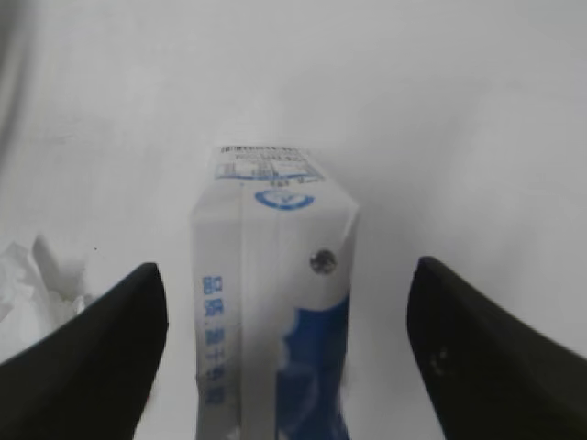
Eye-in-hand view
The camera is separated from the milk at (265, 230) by 9 centimetres.
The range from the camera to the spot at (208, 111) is 19 centimetres.
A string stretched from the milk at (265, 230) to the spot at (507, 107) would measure 16 centimetres.
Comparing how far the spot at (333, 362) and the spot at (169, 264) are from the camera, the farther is the spot at (169, 264).
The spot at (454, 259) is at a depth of 22 centimetres.
